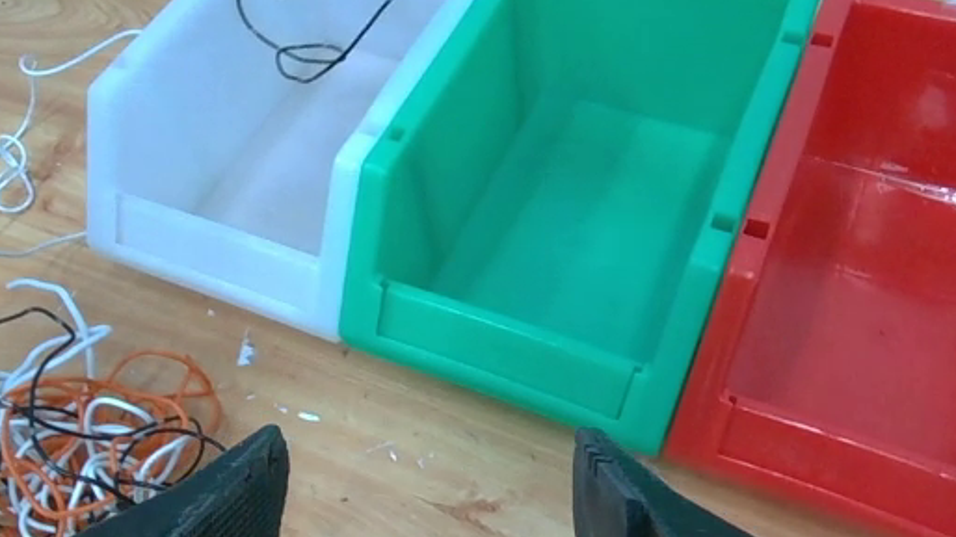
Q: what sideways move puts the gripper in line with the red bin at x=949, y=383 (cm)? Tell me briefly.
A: 18 cm to the right, approximately.
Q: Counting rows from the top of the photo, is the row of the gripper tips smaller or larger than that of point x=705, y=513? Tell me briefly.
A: The row number is smaller for the gripper tips.
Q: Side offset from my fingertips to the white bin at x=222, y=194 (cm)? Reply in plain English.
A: Roughly 11 cm to the left for the white bin at x=222, y=194.
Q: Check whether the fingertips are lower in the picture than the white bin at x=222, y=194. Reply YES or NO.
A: YES.
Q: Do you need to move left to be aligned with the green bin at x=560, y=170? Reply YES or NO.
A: NO
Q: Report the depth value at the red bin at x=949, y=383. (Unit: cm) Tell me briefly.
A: About 29 cm from the camera.
